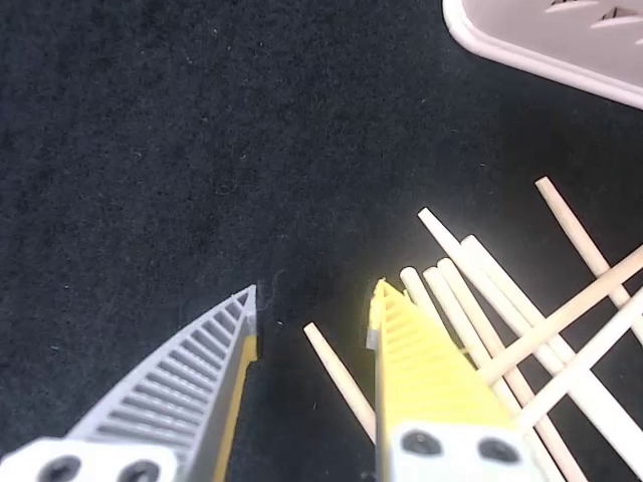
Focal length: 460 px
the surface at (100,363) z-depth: 14.4 cm.
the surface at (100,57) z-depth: 15.5 cm.
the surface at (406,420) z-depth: 8.4 cm.
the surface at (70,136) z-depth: 15.2 cm.
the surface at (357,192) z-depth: 15.7 cm.
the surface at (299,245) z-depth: 15.3 cm.
